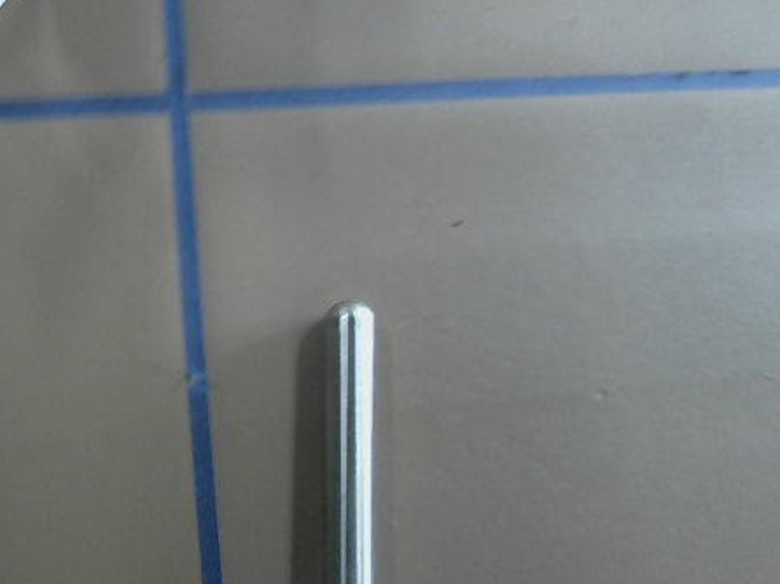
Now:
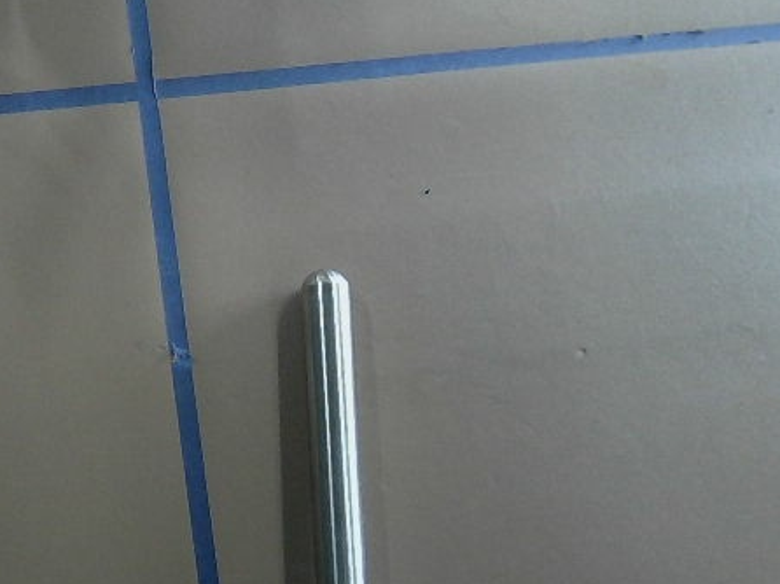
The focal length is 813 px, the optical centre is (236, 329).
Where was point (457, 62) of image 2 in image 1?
[497, 90]
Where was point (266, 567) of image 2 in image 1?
out of view
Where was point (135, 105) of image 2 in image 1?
[165, 119]
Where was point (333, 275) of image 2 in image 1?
[357, 308]
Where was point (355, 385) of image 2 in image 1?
[373, 418]
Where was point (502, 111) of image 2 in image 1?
[540, 144]
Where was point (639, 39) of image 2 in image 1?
[683, 76]
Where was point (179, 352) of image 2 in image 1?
[195, 377]
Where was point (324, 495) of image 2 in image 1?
[336, 530]
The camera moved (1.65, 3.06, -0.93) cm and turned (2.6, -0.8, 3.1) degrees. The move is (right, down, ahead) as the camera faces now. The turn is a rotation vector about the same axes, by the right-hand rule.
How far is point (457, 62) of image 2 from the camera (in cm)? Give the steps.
Match in image 1: (497, 90)
Lens distortion: small
Corrected for the turn = (497, 90) rotated by (-2.6, 0.8, -3.1) degrees = (494, 115)
Shift in y = 115 - 62 = 53 px
Pixels from centre = 115 - 329 = -214 px
Depth = (focal length * move down - pixels from centre * move ahead) / shift = (813 * 3.06 - (-214) * (-0.93)) / 53 = (2487.78 - 199.02) / 53 = 2288.76 / 53 = 43.2 cm
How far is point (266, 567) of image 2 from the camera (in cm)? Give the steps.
Match in image 1: out of view, so can't triangulate
Estimated depth: about 39.8 cm
